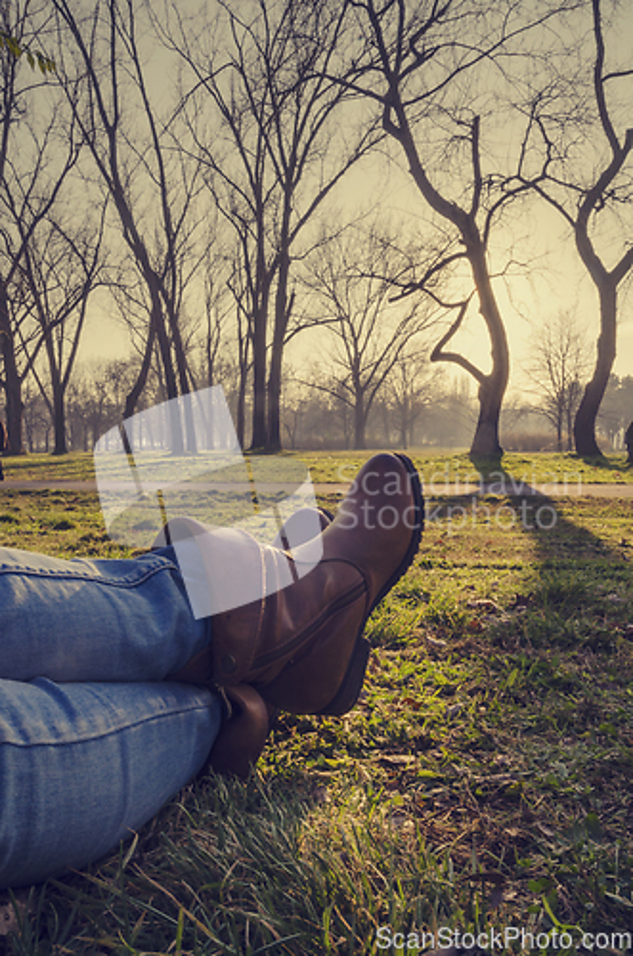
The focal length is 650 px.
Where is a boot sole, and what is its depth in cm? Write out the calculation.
Position in the image: (362, 643)
Edge pixels: (339, 716), (415, 469)
Size in the image = sqrt((415 - 339)^2 + (716 - 469)^2) = 258 px
Physical size ≈ 25.5 cm
Distance = focal length * physical size / size in the image = 650 * 25.5 / 258 = 64.2 cm
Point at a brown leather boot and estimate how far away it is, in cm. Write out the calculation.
Position in the image: (243, 696)
Edge pixels: (226, 775), (308, 509)
Size in the image = sqrt((308 - 226)^2 + (775 - 509)^2) = 278 px
Physical size ≈ 24.0 cm
Distance = focal length * physical size / size in the image = 650 * 24.0 / 278 = 56.1 cm
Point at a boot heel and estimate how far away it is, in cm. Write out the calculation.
Position in the image: (350, 681)
Edge pixels: (335, 716), (368, 641)
Size in the image = sqrt((368 - 335)^2 + (716 - 641)^2) = 82 px
Physical size ≈ 8.0 cm
Distance = focal length * physical size / size in the image = 650 * 8.0 / 82 = 63.4 cm
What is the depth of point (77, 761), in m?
0.44
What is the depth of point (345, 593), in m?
0.66
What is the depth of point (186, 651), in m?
0.54
